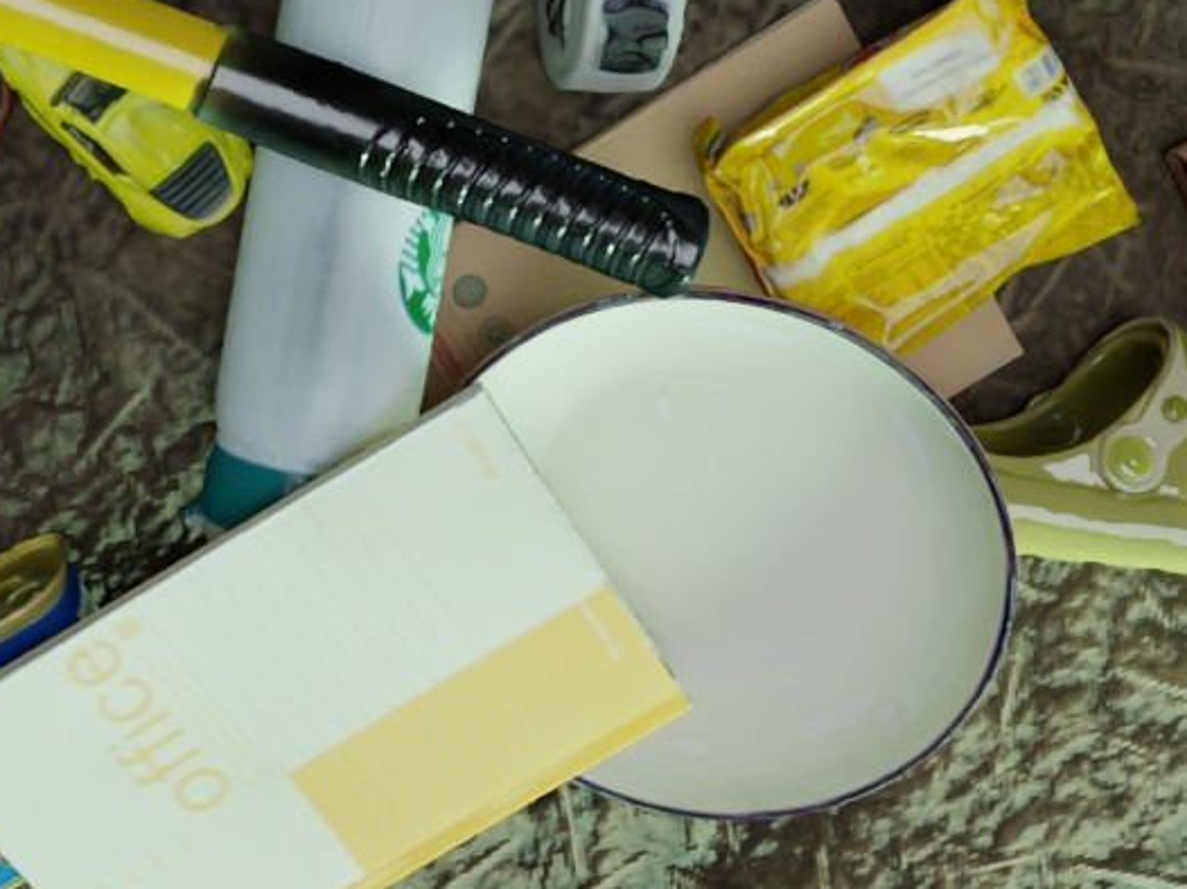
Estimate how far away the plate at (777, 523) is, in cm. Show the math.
Endpoints: (475, 377), (983, 694)
Physical size ≈ 19.3 cm
Size in pixels = √((983 - 475)² + (694 - 377)²) = 599 px
Focal length ≈ 2070 px
Depth = focal length · physical size / size in pixels = 2070 · 19.3 / 599 = 66.7 cm
